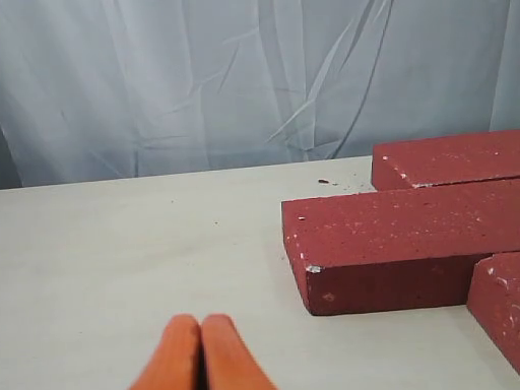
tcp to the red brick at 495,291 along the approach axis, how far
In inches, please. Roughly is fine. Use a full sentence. Counting only the direction the gripper points, the red brick at 495,291 is ahead of the jaw tips by 8 inches.
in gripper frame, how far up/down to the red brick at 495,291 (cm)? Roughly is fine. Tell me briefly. Move the gripper 10 centimetres down.
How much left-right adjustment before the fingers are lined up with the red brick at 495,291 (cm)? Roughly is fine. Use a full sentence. The TCP must translate sideways to align with the red brick at 495,291, by 21 centimetres right.
